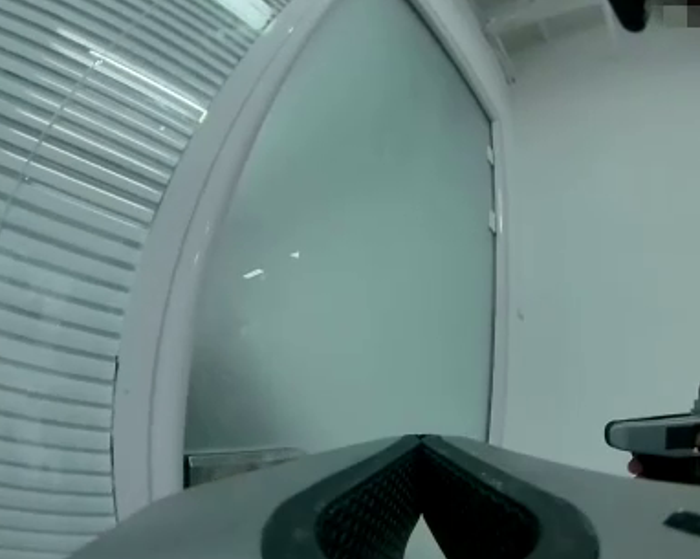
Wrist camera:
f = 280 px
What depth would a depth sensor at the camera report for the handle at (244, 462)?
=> The handle at (244, 462) lies at roughly 293 mm from the camera.
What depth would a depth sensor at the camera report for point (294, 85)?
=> Point (294, 85) lies at roughly 423 mm from the camera.
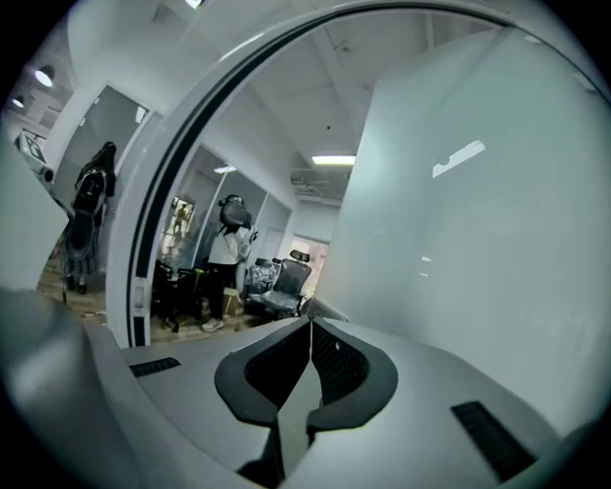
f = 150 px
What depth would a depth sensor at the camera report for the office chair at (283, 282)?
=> The office chair at (283, 282) lies at roughly 2076 mm from the camera.
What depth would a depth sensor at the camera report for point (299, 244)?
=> Point (299, 244) lies at roughly 3829 mm from the camera.
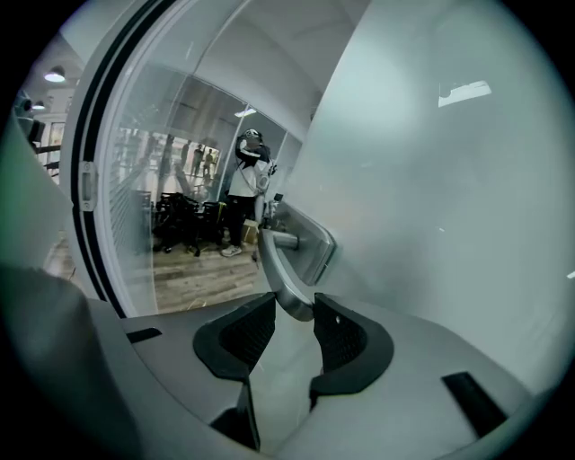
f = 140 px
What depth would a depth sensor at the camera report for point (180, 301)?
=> Point (180, 301) lies at roughly 819 mm from the camera.
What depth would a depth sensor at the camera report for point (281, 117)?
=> Point (281, 117) lies at roughly 2286 mm from the camera.
